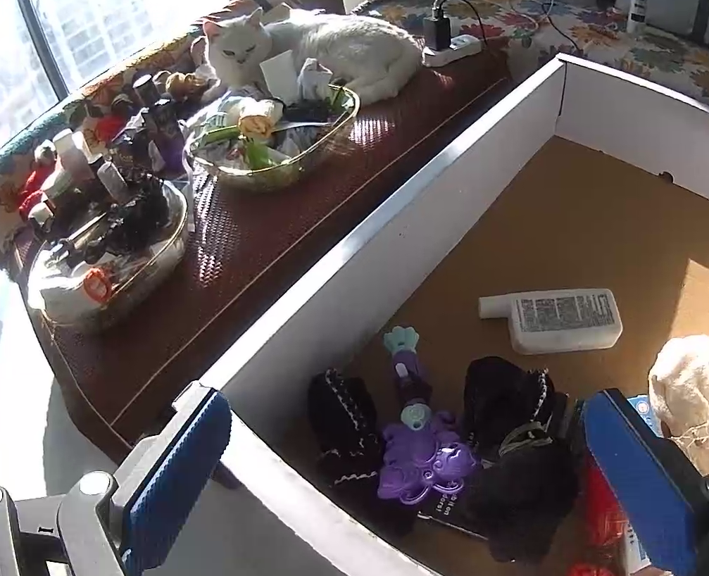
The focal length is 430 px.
estimated 3D distance, the white bottle at (556, 320) to the power strip at (450, 52) - 25.9 inches
lens-to-purple toy at (422, 450) distance - 8.6 inches
the power strip at (450, 52) depth estimate - 29.0 inches
